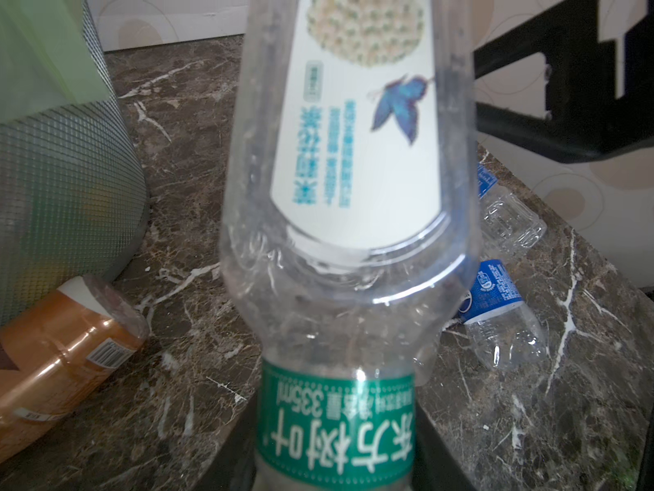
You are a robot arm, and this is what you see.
[request] For the log: distance between the spot at pixel column 577, row 445 and the brown-labelled bottle seen at column 39, row 365? Answer in inches.
[reply] 16.7
[request] In terms of distance to the camera, which is greater: the brown-labelled bottle seen at column 39, row 365 or the spot at pixel column 577, row 445?
[reply] spot at pixel column 577, row 445
[request] How far from the spot at pixel column 186, row 88 is the spot at pixel column 615, row 474? Answer in inches.
[reply] 23.9
[request] Let me know the depth of the spot at pixel column 46, row 224. Answer in inches.
[reply] 6.0
[request] Tell me which of the spot at pixel column 186, row 88 and the spot at pixel column 615, row 474 sits nearer to the lens.
[reply] spot at pixel column 615, row 474
[request] What distance separates the spot at pixel column 425, row 35 from the camera? Answer in inches.
[reply] 2.6
[request] Work out how far the spot at pixel column 177, row 300 is from the camera's viewpoint. Answer in inches.
[reply] 9.2
[request] Estimate the distance between the camera and the spot at pixel column 198, row 402. Answer in inches.
[reply] 8.0
